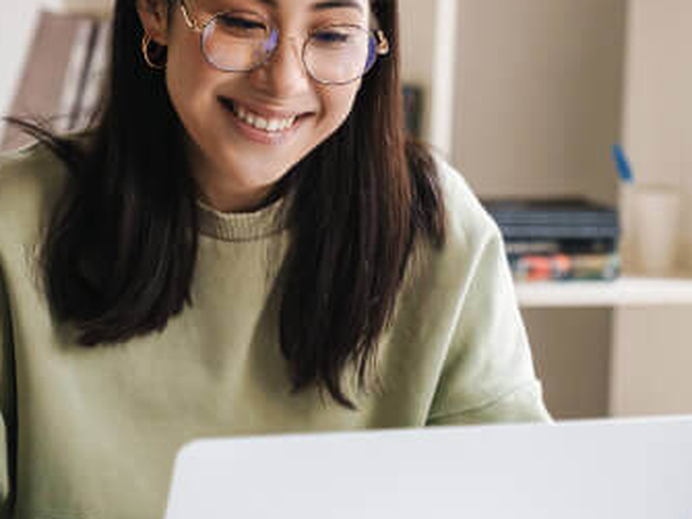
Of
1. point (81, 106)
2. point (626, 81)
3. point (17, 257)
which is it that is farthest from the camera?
point (626, 81)

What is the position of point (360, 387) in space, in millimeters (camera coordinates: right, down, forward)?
(11, 101, 1418)

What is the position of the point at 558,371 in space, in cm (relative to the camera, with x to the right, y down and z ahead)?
(32, 17, 273)

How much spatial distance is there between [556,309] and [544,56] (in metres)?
0.38

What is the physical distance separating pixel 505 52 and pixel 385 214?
1274 mm

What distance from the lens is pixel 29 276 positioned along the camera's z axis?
1.34 meters

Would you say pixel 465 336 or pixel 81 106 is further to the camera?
pixel 81 106

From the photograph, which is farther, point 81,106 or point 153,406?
point 81,106

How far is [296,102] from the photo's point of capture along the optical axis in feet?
4.26

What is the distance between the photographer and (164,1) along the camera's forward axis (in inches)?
53.4

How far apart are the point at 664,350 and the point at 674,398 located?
0.08 m

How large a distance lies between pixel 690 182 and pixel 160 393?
1262 millimetres

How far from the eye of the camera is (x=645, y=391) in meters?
2.59

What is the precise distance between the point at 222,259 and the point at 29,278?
0.15m

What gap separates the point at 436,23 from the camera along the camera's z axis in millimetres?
2221

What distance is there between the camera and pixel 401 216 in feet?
4.70

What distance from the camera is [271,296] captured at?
1.41 m

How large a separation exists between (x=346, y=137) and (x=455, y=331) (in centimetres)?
18

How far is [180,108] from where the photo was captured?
133 centimetres

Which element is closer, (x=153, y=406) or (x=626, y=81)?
(x=153, y=406)

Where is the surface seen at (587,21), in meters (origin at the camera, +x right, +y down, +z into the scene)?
(0.36, -0.35, 2.66)

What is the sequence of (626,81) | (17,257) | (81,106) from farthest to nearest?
1. (626,81)
2. (81,106)
3. (17,257)

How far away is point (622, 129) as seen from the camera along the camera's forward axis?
2.65 m
